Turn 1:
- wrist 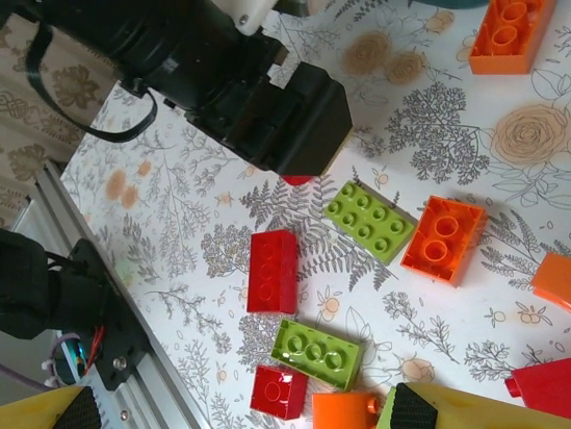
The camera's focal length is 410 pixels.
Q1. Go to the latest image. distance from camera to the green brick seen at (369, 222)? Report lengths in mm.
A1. 286mm

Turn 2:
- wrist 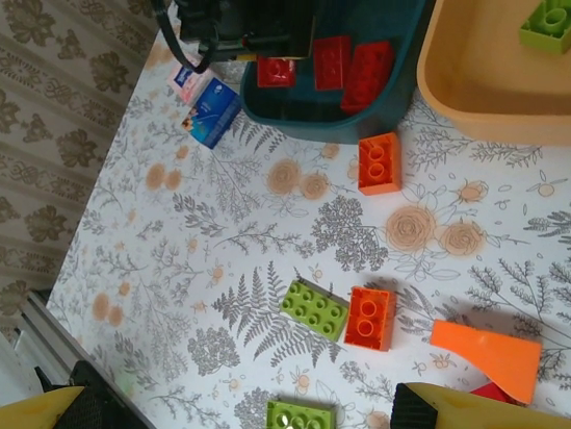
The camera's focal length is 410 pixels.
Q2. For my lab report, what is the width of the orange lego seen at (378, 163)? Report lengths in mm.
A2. 36mm

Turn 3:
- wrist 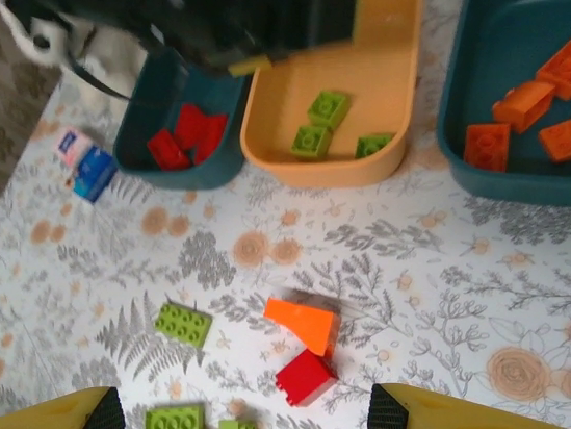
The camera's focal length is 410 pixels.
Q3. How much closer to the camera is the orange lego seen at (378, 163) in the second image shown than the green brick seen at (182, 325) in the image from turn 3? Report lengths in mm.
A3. 85mm

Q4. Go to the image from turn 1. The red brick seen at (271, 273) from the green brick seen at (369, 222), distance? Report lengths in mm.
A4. 80mm

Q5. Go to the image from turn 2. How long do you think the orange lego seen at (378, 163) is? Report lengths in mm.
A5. 52mm

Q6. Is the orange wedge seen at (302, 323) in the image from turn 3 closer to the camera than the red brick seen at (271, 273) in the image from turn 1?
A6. no

